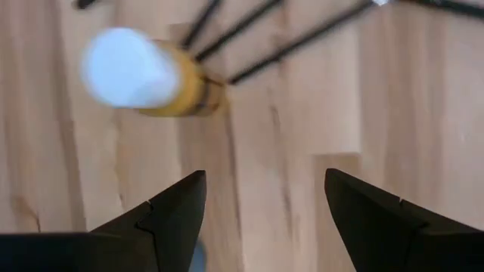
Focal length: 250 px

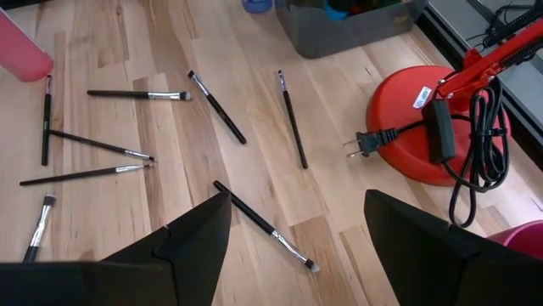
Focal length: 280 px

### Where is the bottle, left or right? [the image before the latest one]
Left.

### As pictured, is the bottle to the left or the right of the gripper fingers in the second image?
Left.

